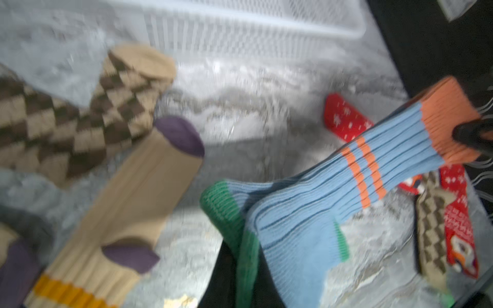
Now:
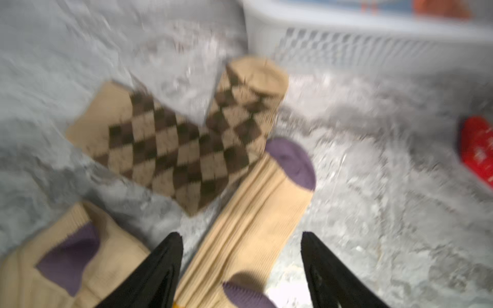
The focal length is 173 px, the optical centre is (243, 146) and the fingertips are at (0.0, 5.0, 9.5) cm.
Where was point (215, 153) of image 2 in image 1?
[93, 129]
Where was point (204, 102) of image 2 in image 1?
[89, 87]
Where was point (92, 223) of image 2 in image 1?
out of view
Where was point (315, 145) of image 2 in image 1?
[206, 120]
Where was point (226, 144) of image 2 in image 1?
[107, 121]
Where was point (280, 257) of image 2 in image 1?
[171, 217]
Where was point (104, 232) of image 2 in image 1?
out of view
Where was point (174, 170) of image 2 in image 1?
[42, 147]
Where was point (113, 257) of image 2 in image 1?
out of view
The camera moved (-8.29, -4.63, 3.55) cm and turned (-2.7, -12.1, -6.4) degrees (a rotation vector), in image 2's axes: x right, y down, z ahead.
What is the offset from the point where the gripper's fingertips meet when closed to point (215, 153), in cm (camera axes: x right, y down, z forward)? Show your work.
Match in image 1: (93, 129)
Lens distortion: small
Without the rotation = (93, 129) rotated by (2.7, 12.1, 6.4) degrees = (150, 111)
Disparity in x = 150 − 215 = -65 px
Pixels from centre = 150 − 243 = -93 px
Depth = (focal length × move right − pixels from centre × move ahead) ÷ disparity = (173 × (-8.29) − (-93) × 3.55) ÷ (-65) = (-1434.17 − (-330.15)) ÷ (-65) = -1104.02 ÷ (-65) = 17.0 cm
Right of the camera = (x − centre x) × depth ÷ focal length = (215 − 243) × 17.0 ÷ 173 = -2.8 cm
Down from the camera = (y − centre y) × depth ÷ focal length = (153 − 146) × 17.0 ÷ 173 = 0.7 cm
Offset = (right, down, depth) − fingertips = (-2.8, 0.7, 17.0) − (0.0, 5.0, 9.5) = (-2.8, -4.3, 7.5) cm
Would the fingertips close on that exact spot? no
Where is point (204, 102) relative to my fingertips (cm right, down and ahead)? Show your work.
Match in image 1: (89, 87)
Lens distortion: small
Without the rotation = (89, 87) rotated by (2.7, 12.1, 6.4) degrees = (149, 74)
Disparity in x = 149 − 204 = -55 px
Pixels from centre = 149 − 243 = -94 px
Depth = (focal length × move right − pixels from centre × move ahead) ÷ disparity = (173 × (-8.29) − (-94) × 3.55) ÷ (-55) = (-1434.17 − (-333.7)) ÷ (-55) = -1100.47 ÷ (-55) = 20.0 cm
Right of the camera ≈ -4.5 cm
Down from the camera ≈ -4.8 cm
Offset = (right, down, depth) − fingertips = (-4.5, -4.8, 20.0) − (0.0, 5.0, 9.5) = (-4.5, -9.8, 10.5) cm
Would the fingertips close on that exact spot? no
